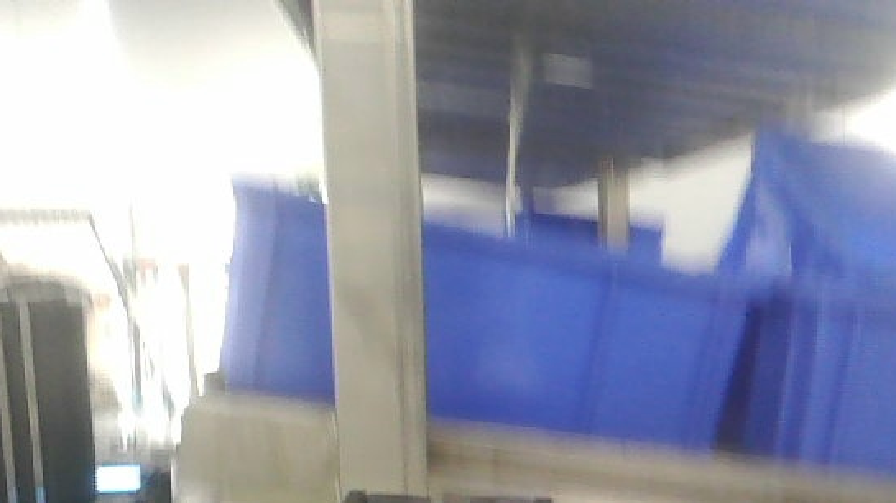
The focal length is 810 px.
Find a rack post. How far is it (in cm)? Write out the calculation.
Location: (369, 249)
Edge pixels: (330, 250), (420, 245)
Span in the image = √((420 − 330)² + (250 − 245)²) = 90 px
Physical span ≈ 6.2 cm
Distance from the camera = focal length × physical span / span in the image = 810 × 6.2 / 90 = 55.8 cm
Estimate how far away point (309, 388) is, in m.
0.652
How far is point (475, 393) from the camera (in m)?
0.686
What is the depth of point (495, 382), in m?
0.686
